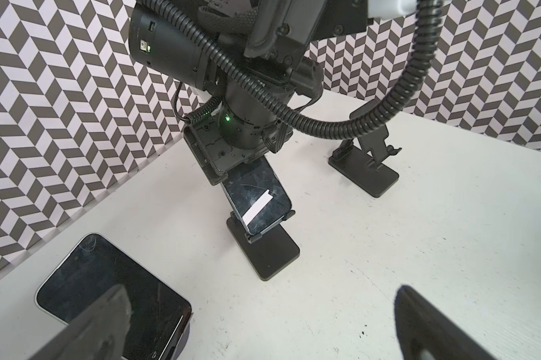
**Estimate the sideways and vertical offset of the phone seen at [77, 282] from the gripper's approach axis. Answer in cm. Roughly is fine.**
left: 16 cm, down: 14 cm

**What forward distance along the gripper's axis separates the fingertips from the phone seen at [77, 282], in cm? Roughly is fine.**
11 cm

